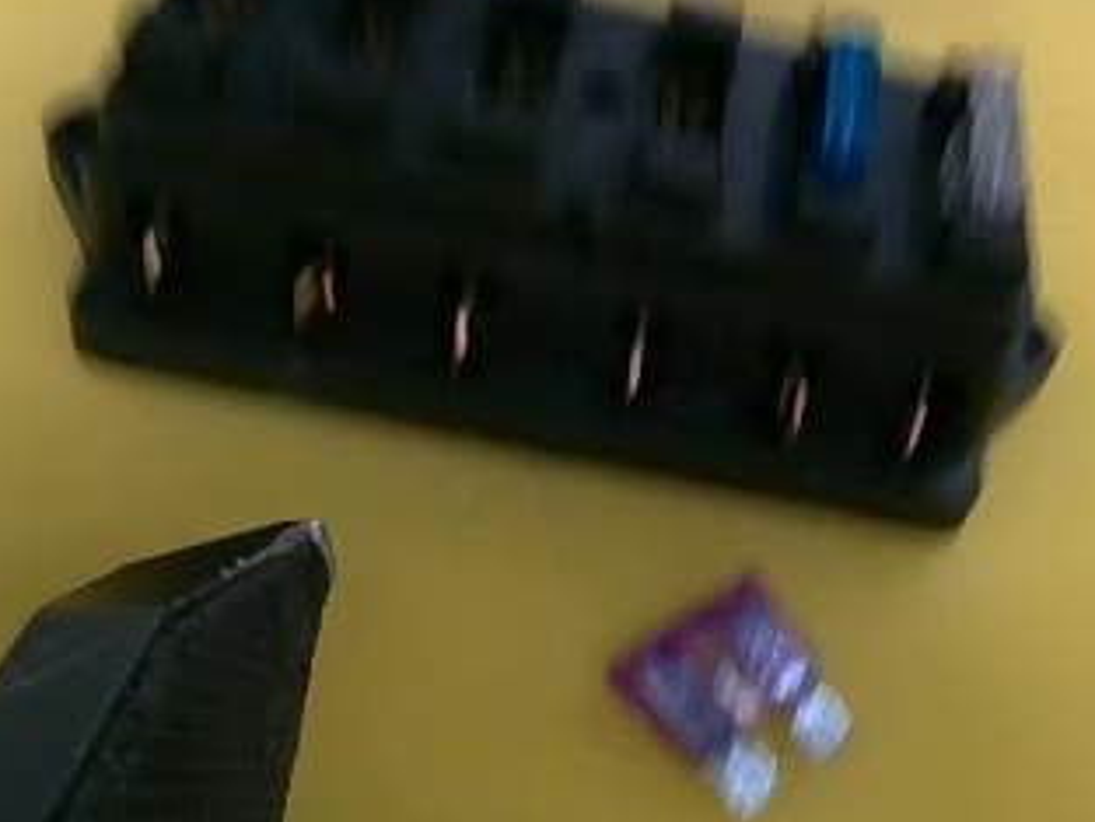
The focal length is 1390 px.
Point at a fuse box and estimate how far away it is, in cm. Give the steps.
Location: (557, 204)
Endpoints: (89, 98), (1035, 292)
Apparent size = √((1035 − 89)² + (292 − 98)²) = 966 px
Real size ≈ 8.9 cm
Depth = focal length × real size / apparent size = 1390 × 8.9 / 966 = 12.8 cm
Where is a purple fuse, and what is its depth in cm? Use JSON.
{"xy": [722, 683], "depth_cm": 12.9}
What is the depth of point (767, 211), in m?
0.13
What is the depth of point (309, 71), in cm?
12.4
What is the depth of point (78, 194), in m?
0.14
